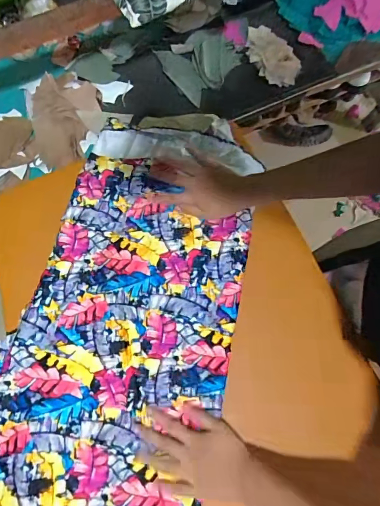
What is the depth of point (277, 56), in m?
0.787
